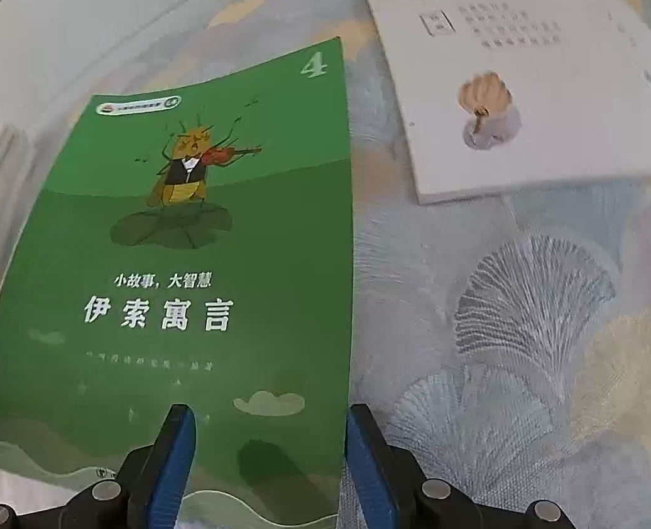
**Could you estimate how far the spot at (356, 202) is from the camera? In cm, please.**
around 15.3 cm

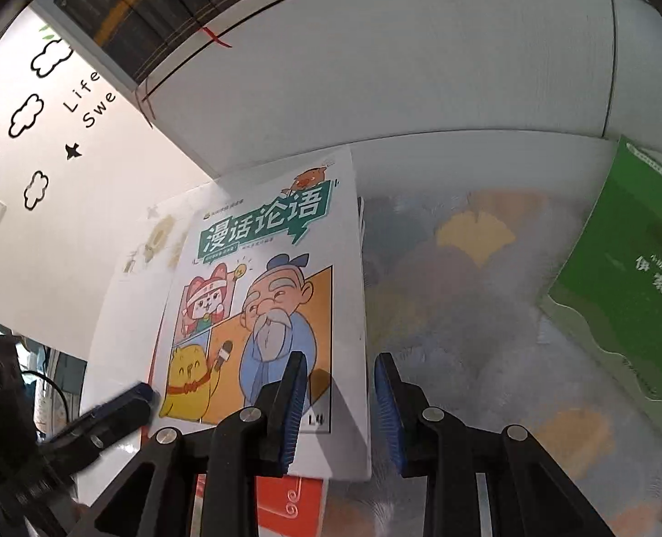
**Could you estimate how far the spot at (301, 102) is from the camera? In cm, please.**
around 23.5 cm

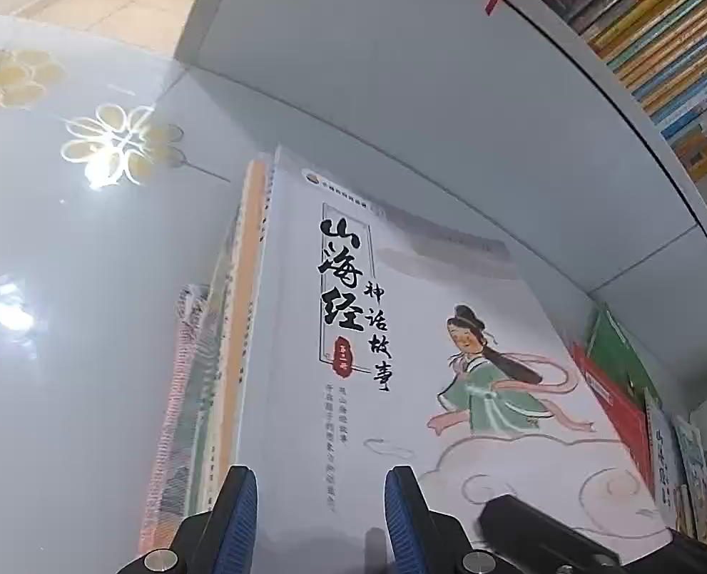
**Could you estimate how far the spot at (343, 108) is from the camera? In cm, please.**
around 30.8 cm

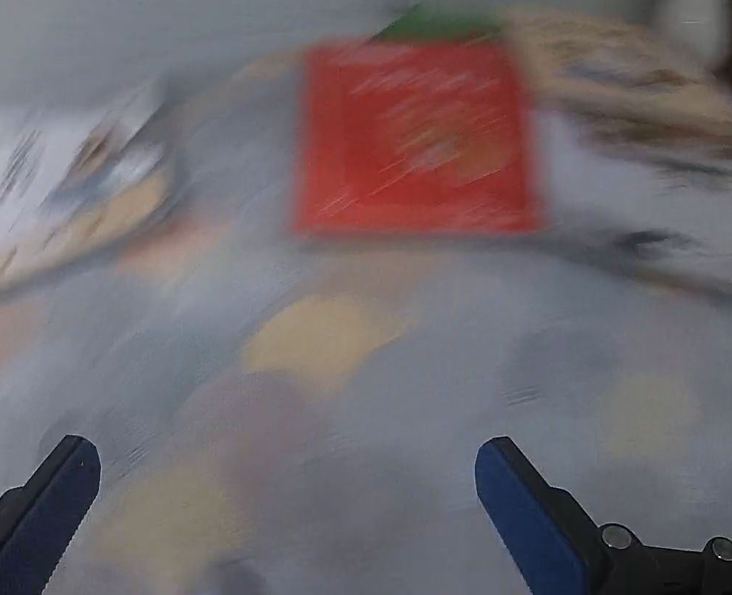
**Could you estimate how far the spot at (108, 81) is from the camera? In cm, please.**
around 33.9 cm

